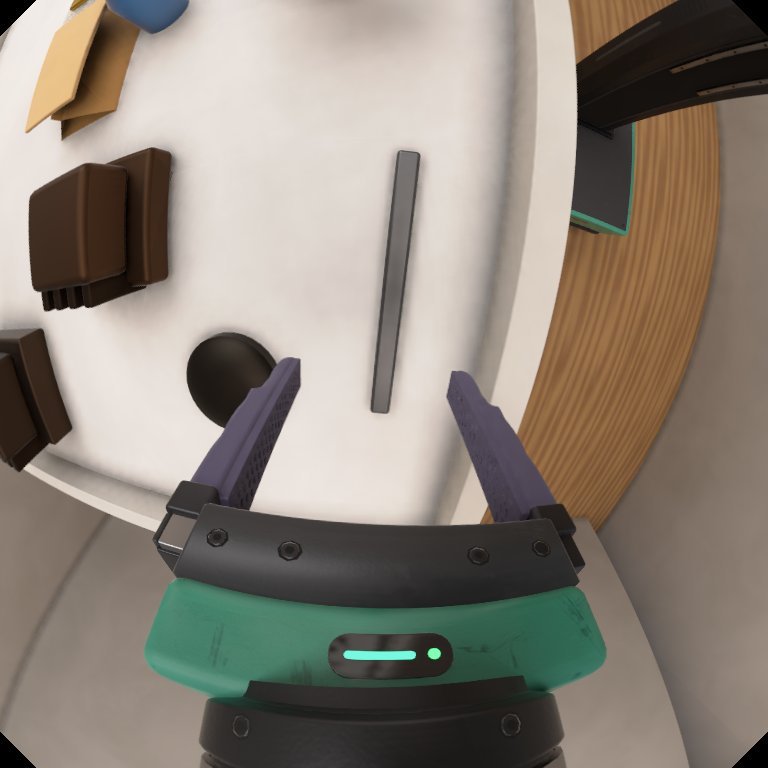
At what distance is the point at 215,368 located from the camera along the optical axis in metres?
0.222

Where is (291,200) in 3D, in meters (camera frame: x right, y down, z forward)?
(-0.065, -0.128, 0.186)

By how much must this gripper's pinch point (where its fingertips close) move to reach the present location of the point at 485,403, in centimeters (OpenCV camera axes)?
(5.0, 1.2, -3.4)

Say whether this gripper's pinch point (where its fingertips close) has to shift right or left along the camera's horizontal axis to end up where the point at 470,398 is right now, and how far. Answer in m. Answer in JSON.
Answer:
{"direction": "right", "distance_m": 0.044}

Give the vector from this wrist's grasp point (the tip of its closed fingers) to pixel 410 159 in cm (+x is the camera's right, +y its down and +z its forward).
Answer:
(2.2, -14.4, -0.1)

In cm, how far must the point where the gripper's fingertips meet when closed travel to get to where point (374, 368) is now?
6.8

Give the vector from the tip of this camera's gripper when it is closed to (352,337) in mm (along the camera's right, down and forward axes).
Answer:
(-19, -32, 63)

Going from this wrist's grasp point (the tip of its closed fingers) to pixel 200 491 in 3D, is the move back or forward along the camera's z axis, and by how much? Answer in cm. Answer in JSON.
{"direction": "back", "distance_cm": 10.0}

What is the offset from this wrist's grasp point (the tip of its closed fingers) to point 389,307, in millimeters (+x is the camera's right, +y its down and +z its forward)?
(8, -50, 45)

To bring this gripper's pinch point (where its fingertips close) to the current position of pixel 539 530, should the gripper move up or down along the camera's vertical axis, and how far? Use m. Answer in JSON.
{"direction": "down", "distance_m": 0.037}

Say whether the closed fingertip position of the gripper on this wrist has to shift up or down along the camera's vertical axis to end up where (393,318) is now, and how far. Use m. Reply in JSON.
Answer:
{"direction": "up", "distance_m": 0.043}

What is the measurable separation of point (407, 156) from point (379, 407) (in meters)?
0.188

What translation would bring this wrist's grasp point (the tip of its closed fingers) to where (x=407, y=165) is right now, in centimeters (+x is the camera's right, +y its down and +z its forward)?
(2.0, -14.0, 0.1)

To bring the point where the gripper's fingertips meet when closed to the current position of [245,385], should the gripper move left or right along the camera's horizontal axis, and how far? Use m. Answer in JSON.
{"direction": "left", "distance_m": 0.104}

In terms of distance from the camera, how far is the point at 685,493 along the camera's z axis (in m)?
0.935

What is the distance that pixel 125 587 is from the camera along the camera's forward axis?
79.5 cm

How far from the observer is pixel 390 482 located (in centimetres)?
29.6

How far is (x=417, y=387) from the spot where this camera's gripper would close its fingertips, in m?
0.088
